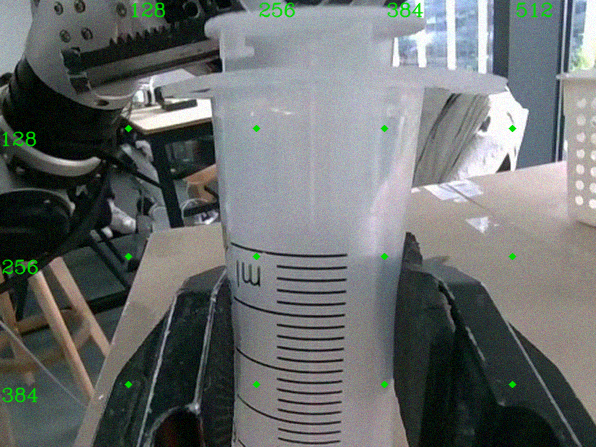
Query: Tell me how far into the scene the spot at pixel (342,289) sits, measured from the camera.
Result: 0.080 m
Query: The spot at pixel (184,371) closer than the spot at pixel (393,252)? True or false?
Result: True
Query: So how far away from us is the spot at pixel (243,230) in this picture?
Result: 0.083 m
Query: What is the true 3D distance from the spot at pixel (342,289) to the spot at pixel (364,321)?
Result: 0.008 m
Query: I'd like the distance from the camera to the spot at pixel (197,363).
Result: 0.065 m
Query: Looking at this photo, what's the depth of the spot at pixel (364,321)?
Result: 0.084 m
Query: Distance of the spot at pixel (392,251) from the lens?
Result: 0.084 m
